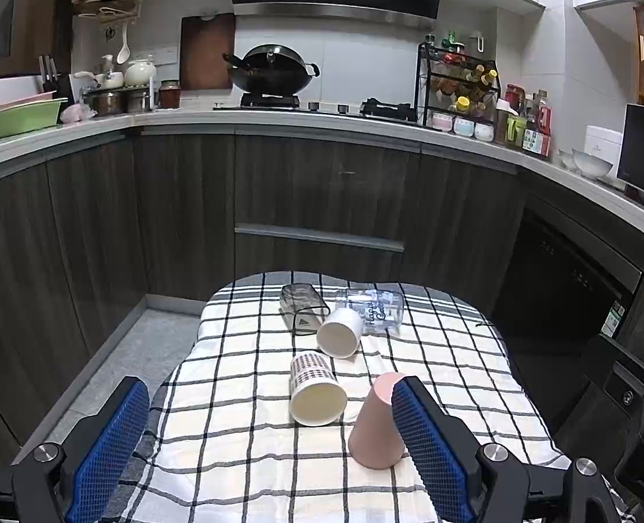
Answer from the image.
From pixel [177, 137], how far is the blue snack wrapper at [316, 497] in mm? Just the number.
Not found
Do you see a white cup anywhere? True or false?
True
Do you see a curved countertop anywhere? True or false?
True
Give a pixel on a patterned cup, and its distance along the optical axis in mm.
[314, 387], 410mm
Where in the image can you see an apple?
No apple in this image
